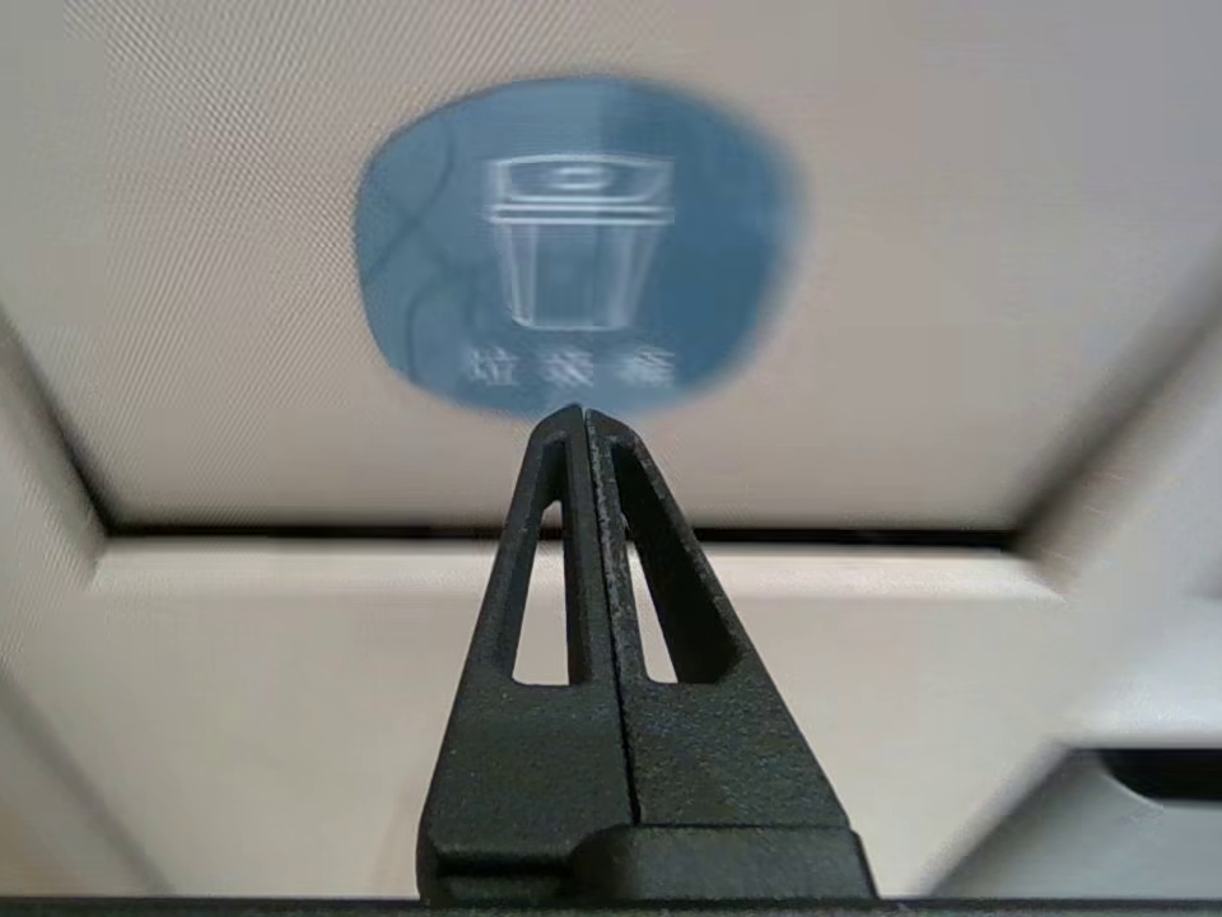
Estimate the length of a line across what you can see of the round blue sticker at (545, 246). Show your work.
Real span ~ 10.1 cm
Edges: (357, 252), (796, 239)
Span in pixels = sqrt((796 - 357)**2 + (252 - 239)**2) = 439 px
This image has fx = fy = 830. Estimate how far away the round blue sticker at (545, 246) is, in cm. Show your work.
Depth = focal length * real span / span in pixels = 830 * 10.1 / 439 = 19.1 cm
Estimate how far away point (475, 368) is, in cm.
21.7
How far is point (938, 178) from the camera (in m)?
0.181
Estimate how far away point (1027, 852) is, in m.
0.523
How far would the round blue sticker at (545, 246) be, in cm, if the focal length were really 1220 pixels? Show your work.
Depth = focal length * real span / span in pixels = 1220 * 10.1 / 439 = 28.1 cm
